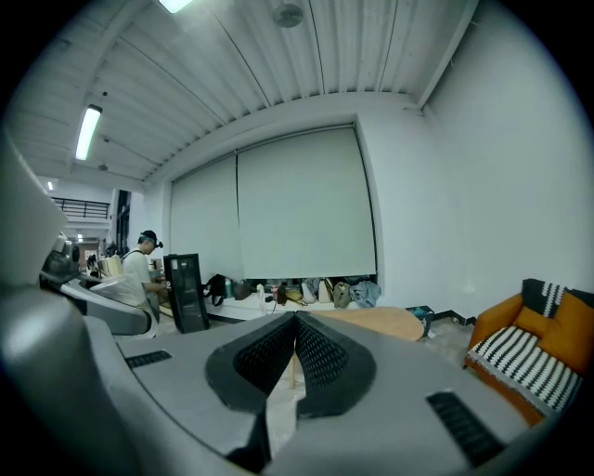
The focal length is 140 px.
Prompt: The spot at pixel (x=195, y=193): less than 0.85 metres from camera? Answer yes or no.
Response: no

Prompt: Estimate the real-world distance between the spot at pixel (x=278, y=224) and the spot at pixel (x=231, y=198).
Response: 0.87 metres

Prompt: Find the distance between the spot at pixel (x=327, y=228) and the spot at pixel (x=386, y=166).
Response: 1.00 metres

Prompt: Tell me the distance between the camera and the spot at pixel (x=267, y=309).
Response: 1.59 metres

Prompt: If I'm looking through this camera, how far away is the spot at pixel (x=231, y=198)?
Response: 1.94 metres

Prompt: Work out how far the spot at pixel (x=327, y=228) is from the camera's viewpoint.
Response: 1.66 metres

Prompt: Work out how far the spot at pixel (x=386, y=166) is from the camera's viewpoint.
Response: 1.32 metres

